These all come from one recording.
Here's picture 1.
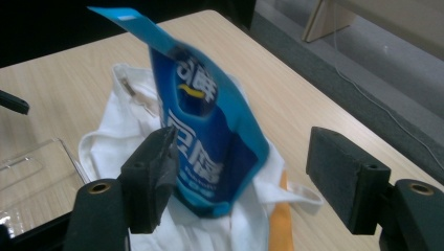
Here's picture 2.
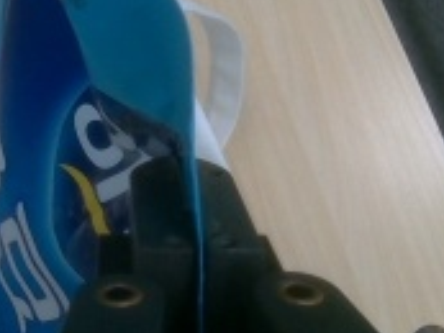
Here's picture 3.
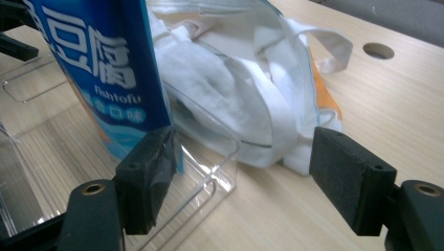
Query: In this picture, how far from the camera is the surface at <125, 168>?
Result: 67 mm.
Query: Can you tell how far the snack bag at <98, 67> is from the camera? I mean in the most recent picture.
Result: 145 mm.
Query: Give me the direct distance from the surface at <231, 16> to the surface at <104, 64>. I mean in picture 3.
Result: 235 mm.
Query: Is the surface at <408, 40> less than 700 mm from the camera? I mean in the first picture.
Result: No.
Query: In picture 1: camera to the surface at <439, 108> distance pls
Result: 1257 mm.
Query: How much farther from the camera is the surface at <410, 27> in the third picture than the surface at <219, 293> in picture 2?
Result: 1332 mm.
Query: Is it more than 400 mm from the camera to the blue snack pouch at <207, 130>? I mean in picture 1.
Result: No.
